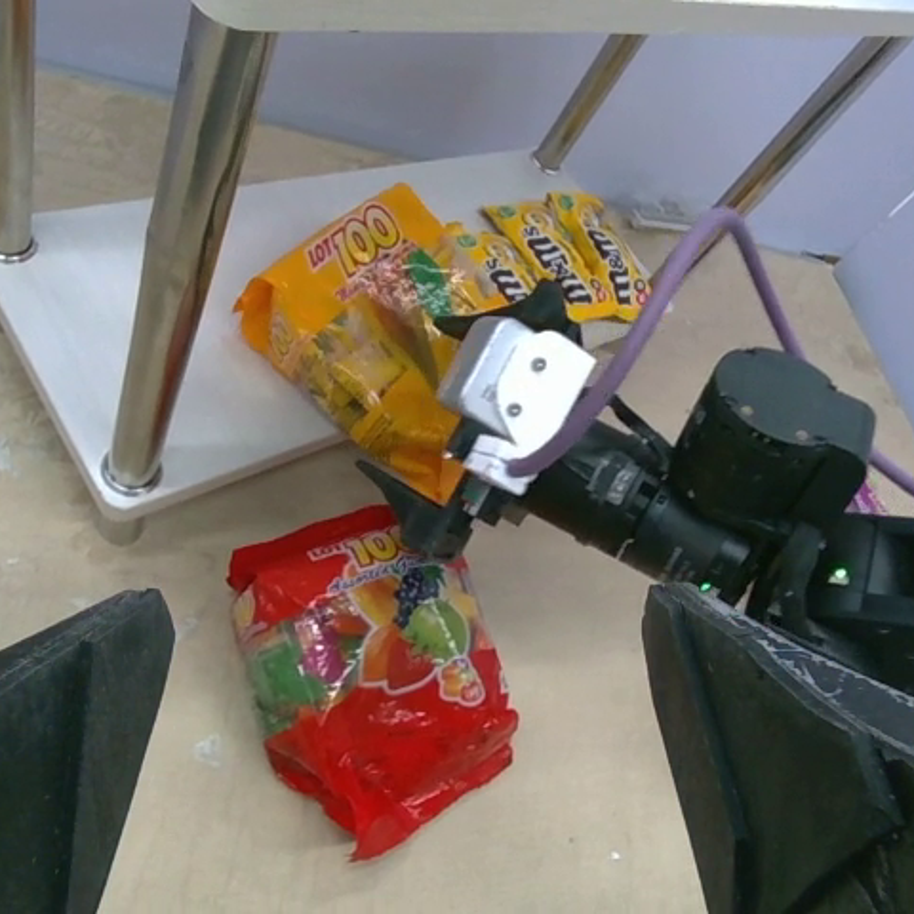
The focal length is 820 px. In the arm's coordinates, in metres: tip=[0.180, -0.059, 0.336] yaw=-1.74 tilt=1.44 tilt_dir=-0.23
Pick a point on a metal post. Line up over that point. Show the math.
Metal post: pixel (223, 52)
Spot straight below the gripper: (165, 865)
Gap right in the image ≈ -0.057 m (measured parallel to the ground, though from here the point appears right of the landing spot)
Gap up in the image ≈ 0.160 m
Image right, in the arm's axes = (cos(yaw), sin(yaw)) = (cos(-1.74), sin(-1.74)) = (-0.168, -0.986)
Image up, in the arm's axes = (-sin(yaw), cos(yaw)) = (0.986, -0.168)
Move = gap right × image right + gap up × image up = -0.057 × (-0.168, -0.986) + 0.160 × (0.986, -0.168) = (0.167, 0.029) m
New position = tip + move = (0.180, -0.059) + (0.167, 0.029) = (0.347, -0.030) m
Distance to move = √(0.167² + 0.029²) = 0.169 m
Already lined up (within 0.02 m)? 0.169 ≥ 0.02, so no
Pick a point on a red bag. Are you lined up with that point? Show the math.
Red bag: pixel (364, 642)
Spot straight below the gripper: (165, 865)
Gap right in the image ≈ 0.070 m
Gap up in the image ≈ 0.098 m
Image right, in the arm's axes = (cos(yaw), sin(yaw)) = (cos(-1.74), sin(-1.74)) = (-0.168, -0.986)
Image up, in the arm's axes = (-sin(yaw), cos(yaw)) = (0.986, -0.168)
Move = gap right × image right + gap up × image up = 0.070 × (-0.168, -0.986) + 0.098 × (0.986, -0.168) = (0.085, -0.085) m
New position = tip + move = (0.180, -0.059) + (0.085, -0.085) = (0.265, -0.144) m
Distance to move = √(0.085² + (-0.085)²) = 0.120 m
Lined up (within 0.02 m)? 0.120 ≥ 0.02, so no
